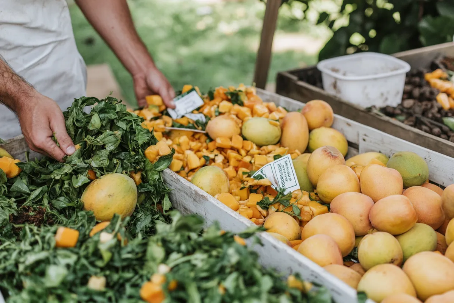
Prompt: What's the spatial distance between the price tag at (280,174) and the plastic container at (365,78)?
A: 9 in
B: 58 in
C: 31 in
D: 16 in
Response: D

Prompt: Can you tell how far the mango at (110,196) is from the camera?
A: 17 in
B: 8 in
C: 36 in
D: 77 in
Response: C

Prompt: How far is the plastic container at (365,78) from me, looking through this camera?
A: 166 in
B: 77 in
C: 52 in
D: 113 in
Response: C

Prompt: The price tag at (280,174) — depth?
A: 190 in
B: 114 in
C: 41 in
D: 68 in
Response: C

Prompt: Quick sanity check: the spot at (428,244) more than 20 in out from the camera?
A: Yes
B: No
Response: A

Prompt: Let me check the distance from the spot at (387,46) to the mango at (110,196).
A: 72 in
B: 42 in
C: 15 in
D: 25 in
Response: B

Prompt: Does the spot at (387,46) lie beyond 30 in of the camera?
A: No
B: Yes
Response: B

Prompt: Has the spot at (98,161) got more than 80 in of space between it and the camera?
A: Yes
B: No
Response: B

